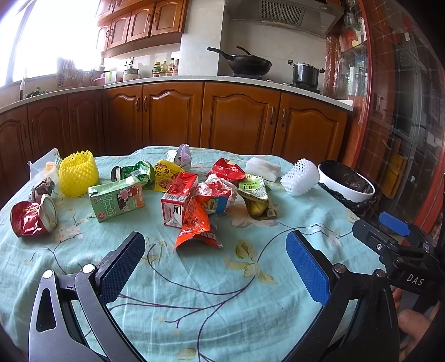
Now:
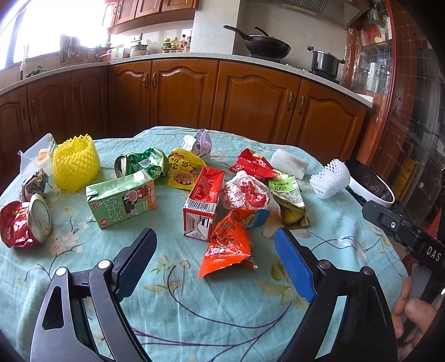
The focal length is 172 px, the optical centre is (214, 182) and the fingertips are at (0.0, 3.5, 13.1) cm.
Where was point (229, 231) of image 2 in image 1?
[194, 212]
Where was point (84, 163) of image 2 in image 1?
[85, 173]
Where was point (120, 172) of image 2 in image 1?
[115, 179]
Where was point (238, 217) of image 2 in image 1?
[199, 200]
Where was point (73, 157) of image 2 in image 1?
[76, 168]
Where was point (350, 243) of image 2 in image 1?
[319, 229]
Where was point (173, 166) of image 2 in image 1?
[157, 173]
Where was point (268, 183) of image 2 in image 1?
[239, 184]
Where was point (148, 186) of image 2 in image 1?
[136, 186]
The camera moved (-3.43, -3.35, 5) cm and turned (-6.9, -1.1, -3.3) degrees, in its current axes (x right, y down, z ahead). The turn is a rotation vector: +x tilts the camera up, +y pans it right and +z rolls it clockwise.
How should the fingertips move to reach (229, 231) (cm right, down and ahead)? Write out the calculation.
Same point in image 1: (194, 212)
Lens distortion: small
Corrected for the turn = (194, 212) rotated by (6.9, 1.1, 3.3) degrees = (197, 190)
Disparity in y = 190 - 231 = -41 px
Pixels from centre = 190 - 182 = 8 px
Depth = (focal length × move down - pixels from centre × move ahead) / disparity = (172 × (-3.35) - 8 × 5) / (-41) = (-576.2 - 40) / (-41) = -616.2 / (-41) = 15.0 cm
Right of the camera = (x - centre x) × depth / focal length = (229 - 214) × 15.0 / 172 = 1.3 cm
Down from the camera = (y - centre y) × depth / focal length = (231 - 182) × 15.0 / 172 = 4.3 cm
Offset = (right, down, depth) - fingertips = (1.3, 4.3, 15.0) - (0.0, 3.5, 13.1) = (1.3, 0.8, 1.9) cm
Between the fingers? no
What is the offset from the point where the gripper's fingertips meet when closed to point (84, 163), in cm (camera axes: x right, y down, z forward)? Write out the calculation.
Same point in image 1: (85, 173)
Lens distortion: significant, but it mostly cancels in the depth
Corrected for the turn = (85, 173) rotated by (6.9, 1.1, 3.3) degrees = (89, 145)
Disparity in y = 145 - 163 = -18 px
Pixels from centre = 145 - 182 = -37 px
Depth = (focal length × move down - pixels from centre × move ahead) / disparity = (172 × (-3.35) - (-37) × 5) / (-18) = (-576.2 - (-185)) / (-18) = -391.2 / (-18) = 21.7 cm
Right of the camera ≈ -20.9 cm
Down from the camera ≈ -3.1 cm
Offset = (right, down, depth) - fingertips = (-20.9, -3.1, 21.7) - (0.0, 3.5, 13.1) = (-20.9, -6.6, 8.6) cm
Between the fingers? no
